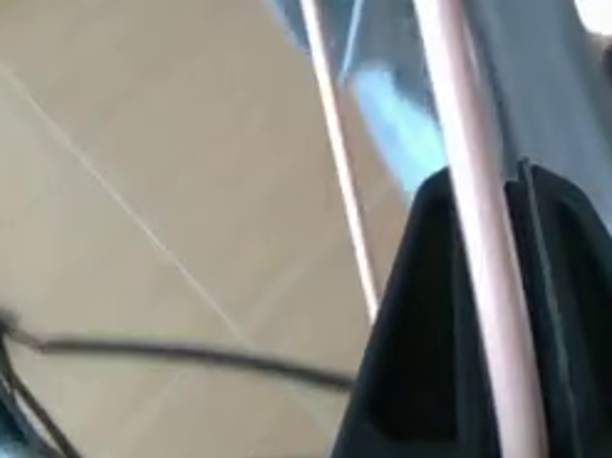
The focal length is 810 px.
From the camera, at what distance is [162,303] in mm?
1369

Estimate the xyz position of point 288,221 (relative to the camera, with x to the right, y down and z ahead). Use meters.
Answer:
(-0.027, -0.013, 1.335)

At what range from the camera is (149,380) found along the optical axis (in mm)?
1311

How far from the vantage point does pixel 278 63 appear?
1.46 meters

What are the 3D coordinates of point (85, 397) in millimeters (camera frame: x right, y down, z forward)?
(-339, 262, 1347)

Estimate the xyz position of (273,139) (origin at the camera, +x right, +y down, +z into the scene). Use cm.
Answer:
(-5.3, -15.2, 140.6)

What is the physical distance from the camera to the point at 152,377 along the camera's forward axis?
131.1cm

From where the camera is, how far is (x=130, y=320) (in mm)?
1381

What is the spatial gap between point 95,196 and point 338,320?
1.769ft

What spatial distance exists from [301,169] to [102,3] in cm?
60.9

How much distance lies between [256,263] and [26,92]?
0.66 m

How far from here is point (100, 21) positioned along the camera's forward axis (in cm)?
167.0

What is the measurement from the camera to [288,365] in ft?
4.02

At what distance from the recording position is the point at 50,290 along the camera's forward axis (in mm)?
1469

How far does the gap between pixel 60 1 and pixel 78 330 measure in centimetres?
71.1

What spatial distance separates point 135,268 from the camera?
142.0 centimetres
